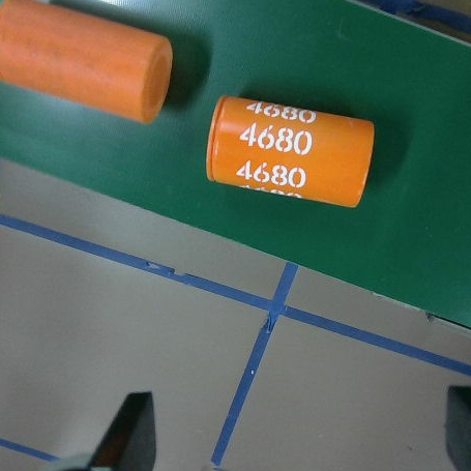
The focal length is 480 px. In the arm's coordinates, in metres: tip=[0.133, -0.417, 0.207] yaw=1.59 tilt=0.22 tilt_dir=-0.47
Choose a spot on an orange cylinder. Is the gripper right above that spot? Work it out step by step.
Orange cylinder: at (88, 60)
Going straight down, the gripper lands at: (305, 251)
Error right in the image ≈ -0.109 m
Error up in the image ≈ 0.112 m
Image right, in the arm's axes = (cos(yaw), sin(yaw)) = (cos(1.59), sin(1.59)) = (-0.019, 1.000)
Image up, in the arm's axes = (-sin(yaw), cos(yaw)) = (-1.000, -0.019)
Move = error right · image right + error up · image up = -0.109 · (-0.019, 1.000) + 0.112 · (-1.000, -0.019) = (-0.110, -0.111) m
New position = tip + move = (0.133, -0.417) + (-0.110, -0.111) = (0.023, -0.528) m
Distance to move = √((-0.110)² + (-0.111)²) = 0.156 m
Lined up (within 0.02 m)? 0.156 ≥ 0.02, so no
